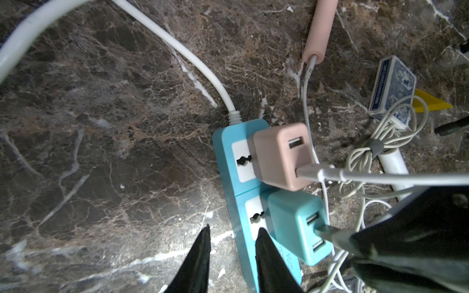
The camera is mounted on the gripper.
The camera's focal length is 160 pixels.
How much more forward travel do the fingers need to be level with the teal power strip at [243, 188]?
4.8 centimeters.
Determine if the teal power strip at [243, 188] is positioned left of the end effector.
No.
